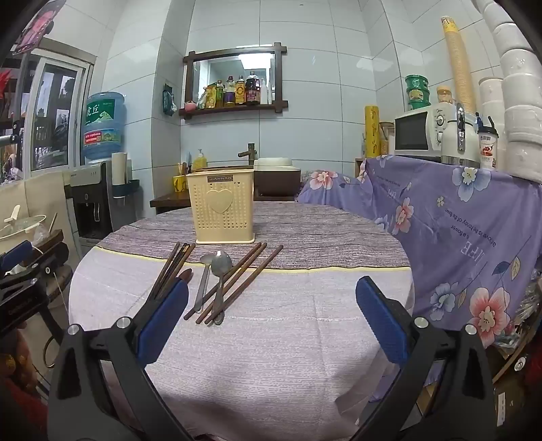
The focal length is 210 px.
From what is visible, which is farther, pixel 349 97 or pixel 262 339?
pixel 349 97

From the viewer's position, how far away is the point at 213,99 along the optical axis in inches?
47.79

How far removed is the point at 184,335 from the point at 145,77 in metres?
1.38

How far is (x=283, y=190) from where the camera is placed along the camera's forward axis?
1.00 meters

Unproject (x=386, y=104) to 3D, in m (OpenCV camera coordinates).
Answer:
(0.810, -0.809, 1.149)

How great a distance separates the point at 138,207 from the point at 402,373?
1.38 meters

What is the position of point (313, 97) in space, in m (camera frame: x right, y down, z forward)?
(0.300, -0.865, 1.289)

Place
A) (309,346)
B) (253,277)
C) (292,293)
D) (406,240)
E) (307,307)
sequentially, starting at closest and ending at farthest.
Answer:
(309,346) < (307,307) < (292,293) < (253,277) < (406,240)

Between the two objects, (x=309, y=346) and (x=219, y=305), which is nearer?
(x=309, y=346)

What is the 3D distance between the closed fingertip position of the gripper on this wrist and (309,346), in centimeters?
11.2

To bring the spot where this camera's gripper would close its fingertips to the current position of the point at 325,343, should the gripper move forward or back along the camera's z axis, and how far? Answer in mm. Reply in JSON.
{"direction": "forward", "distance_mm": 54}

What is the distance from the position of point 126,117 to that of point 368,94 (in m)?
1.70

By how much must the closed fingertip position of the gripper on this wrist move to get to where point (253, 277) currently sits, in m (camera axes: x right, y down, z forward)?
(-0.029, 0.053, 0.184)

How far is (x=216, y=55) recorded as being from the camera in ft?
3.82

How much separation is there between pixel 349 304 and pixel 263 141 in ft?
4.35

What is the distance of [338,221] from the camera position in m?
0.58

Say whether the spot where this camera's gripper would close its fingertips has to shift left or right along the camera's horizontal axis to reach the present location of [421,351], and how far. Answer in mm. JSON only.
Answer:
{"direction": "right", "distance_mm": 50}

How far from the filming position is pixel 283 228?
54.0 cm

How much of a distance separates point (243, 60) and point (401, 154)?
4.151 ft

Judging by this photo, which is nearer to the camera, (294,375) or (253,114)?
(294,375)

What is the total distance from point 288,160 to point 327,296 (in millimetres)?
829

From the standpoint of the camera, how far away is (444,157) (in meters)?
0.57

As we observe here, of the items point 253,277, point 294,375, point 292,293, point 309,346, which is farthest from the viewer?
point 253,277

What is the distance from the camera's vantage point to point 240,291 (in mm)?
278

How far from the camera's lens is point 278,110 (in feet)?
4.25

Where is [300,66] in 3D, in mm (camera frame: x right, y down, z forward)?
(210, -1111, 1219)

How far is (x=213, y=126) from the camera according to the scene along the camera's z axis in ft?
4.44
